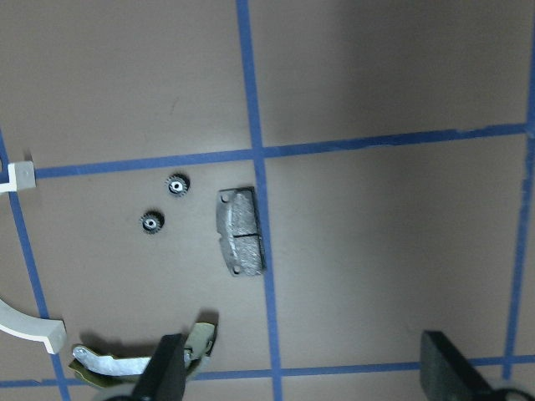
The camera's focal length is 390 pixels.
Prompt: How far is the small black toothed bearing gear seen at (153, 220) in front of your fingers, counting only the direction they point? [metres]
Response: ~0.211 m.

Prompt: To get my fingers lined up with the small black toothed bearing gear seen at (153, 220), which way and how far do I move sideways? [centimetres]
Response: 12.5 cm left.

